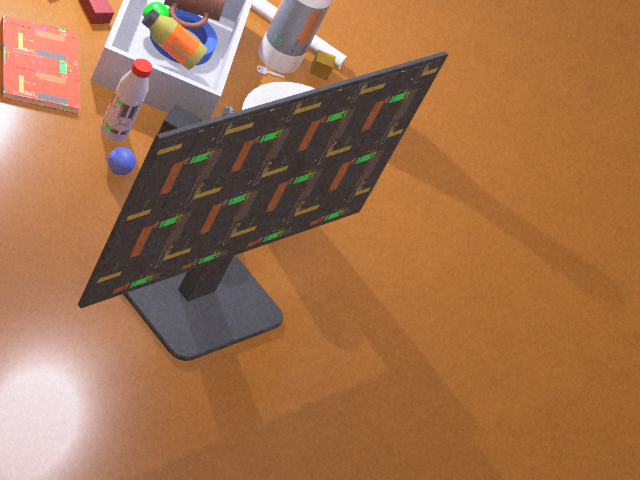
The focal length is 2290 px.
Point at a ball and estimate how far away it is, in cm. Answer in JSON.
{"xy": [121, 161], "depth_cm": 351.9}
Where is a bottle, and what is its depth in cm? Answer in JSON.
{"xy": [127, 101], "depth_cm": 354.1}
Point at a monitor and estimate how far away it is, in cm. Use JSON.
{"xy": [248, 202], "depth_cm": 325.7}
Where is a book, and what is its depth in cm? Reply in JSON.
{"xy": [39, 65], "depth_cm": 363.5}
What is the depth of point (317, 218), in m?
3.450
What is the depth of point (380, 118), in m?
3.327
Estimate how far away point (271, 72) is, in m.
3.859
